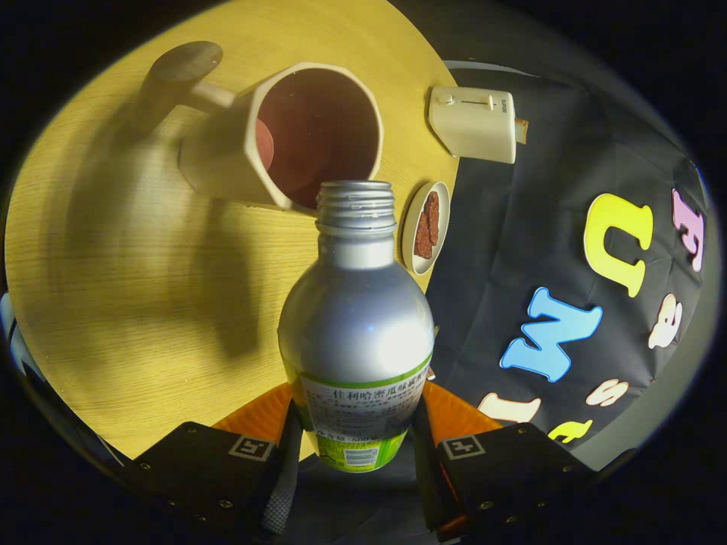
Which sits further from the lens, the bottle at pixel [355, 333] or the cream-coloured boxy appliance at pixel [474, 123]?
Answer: The cream-coloured boxy appliance.
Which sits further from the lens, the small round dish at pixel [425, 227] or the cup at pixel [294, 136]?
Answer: The small round dish.
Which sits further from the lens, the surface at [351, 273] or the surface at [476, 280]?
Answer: The surface at [476, 280].
